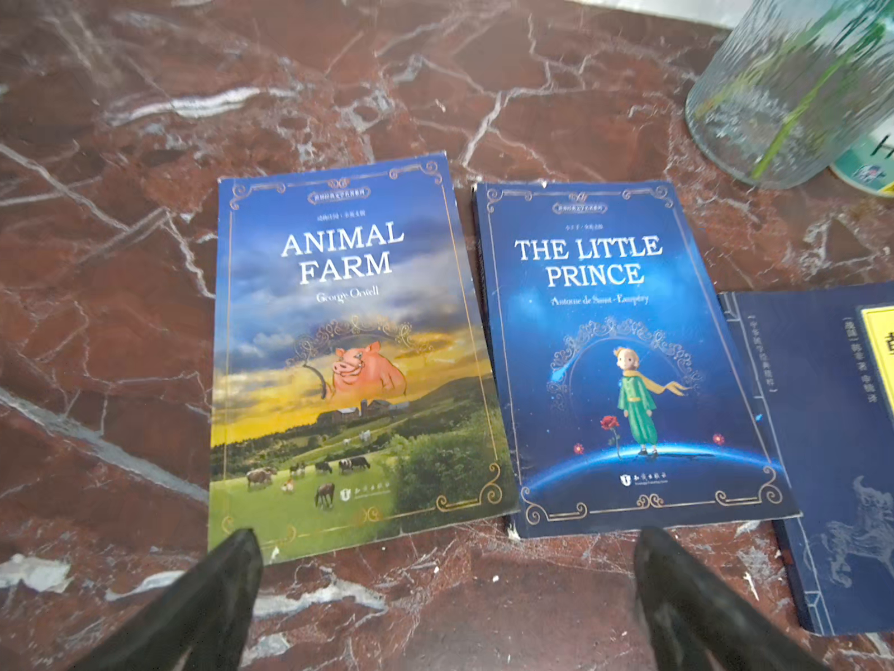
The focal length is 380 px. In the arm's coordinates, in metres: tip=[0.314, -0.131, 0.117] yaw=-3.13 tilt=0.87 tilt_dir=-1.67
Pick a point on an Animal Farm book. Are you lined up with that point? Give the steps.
Animal Farm book: at (360, 448)
Going straight down, the gripper lands at: (422, 522)
Error right in the picture: about -0.032 m
Error up in the picture: about 0.031 m
Picture right, in the arm's axes = (cos(yaw), sin(yaw)) = (cos(-3.13), sin(-3.13)) = (-1.000, -0.012)
Picture up, in the arm's axes = (-sin(yaw), cos(yaw)) = (0.012, -1.000)
Move = error right * picture right + error up * picture up = -0.032 * (-1.000, -0.012) + 0.031 * (0.012, -1.000) = (0.032, -0.031) m
New position = tip + move = (0.314, -0.131) + (0.032, -0.031) = (0.346, -0.162) m
Length of the move = sqrt(0.032^2 + (-0.031)^2) = 0.045 m
Lined up (within 0.02 m)? 0.045 >= 0.02, so no
